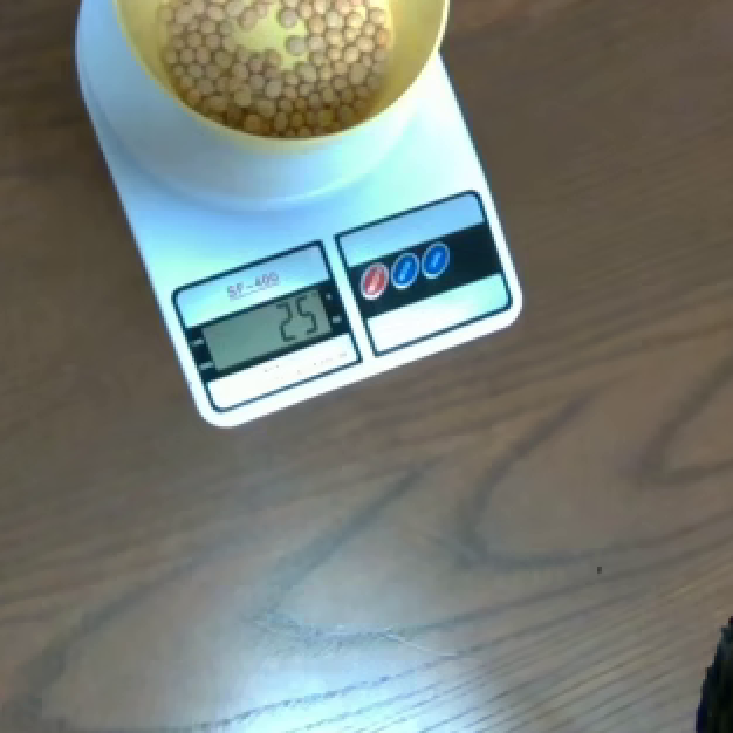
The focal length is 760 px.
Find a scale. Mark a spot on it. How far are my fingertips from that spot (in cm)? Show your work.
Where the fingertips would meet: at (341, 678), depth: about 9.5 cm
Scale: at (329, 265), depth: about 32.9 cm
Forward = object depth - fingertip depth = 32.9 - 9.5 = 23.4 cm
Right of the fingertips: about -0.8 cm
Down from the fingertips: about -9.6 cm
Straight-line distance = sqrt(forward^2 + right^2 + down^2) = sqrt(23.4^2 + (-0.8)^2 + (-9.6)^2) = 25.3 cm
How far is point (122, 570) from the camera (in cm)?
33.3
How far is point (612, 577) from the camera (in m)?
0.360
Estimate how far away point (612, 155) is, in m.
0.368
